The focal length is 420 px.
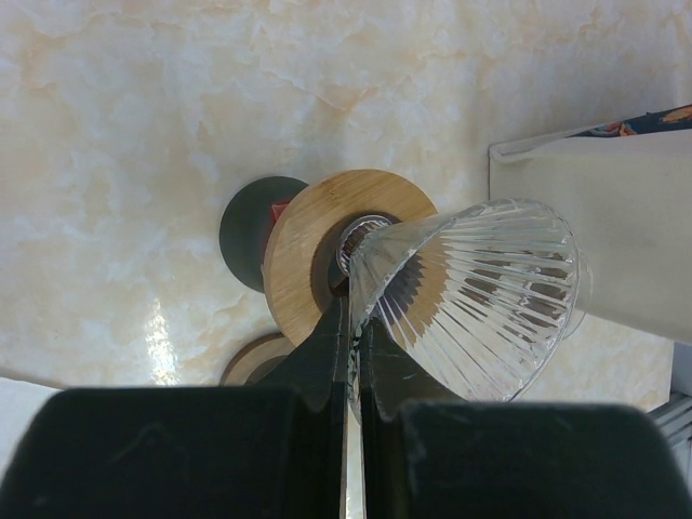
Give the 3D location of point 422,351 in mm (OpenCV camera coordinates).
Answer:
(30, 40, 182)

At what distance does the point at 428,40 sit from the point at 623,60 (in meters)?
0.28

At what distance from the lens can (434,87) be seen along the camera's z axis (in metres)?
0.38

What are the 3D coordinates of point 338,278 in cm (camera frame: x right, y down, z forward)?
(-0.6, 0.8, 19.7)

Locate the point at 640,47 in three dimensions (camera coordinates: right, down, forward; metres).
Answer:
(0.342, -0.252, 0.495)

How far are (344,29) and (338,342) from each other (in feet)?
0.99

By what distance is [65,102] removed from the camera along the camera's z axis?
257 mm

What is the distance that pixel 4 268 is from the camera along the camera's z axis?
0.26 m

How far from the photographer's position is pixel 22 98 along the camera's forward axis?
248 millimetres

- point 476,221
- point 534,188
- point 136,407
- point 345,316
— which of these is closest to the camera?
point 136,407

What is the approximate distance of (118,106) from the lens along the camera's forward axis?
27.0 centimetres

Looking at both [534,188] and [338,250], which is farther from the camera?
[534,188]

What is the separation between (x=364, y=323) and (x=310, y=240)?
80 millimetres

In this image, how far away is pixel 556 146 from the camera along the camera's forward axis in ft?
1.23

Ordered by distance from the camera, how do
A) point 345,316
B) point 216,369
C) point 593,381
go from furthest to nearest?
point 593,381, point 216,369, point 345,316

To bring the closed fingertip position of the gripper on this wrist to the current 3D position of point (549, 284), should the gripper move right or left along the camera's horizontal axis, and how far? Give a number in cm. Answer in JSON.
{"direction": "right", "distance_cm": 7.5}

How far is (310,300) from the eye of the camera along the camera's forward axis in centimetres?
19.4

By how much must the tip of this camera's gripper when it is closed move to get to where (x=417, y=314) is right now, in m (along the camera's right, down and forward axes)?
(0.029, 0.005, 0.041)

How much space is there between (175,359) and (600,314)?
35.6cm

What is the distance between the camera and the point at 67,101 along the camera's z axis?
0.846 feet

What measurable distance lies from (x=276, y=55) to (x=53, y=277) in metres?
0.21

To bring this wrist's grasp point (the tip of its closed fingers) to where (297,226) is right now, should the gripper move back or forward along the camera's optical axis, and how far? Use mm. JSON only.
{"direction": "forward", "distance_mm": 37}

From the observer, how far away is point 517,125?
427 mm

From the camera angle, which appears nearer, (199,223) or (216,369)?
(199,223)

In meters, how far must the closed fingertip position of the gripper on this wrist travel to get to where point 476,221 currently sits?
0.06

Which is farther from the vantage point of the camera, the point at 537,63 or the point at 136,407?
the point at 537,63

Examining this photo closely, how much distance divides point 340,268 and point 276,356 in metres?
0.17
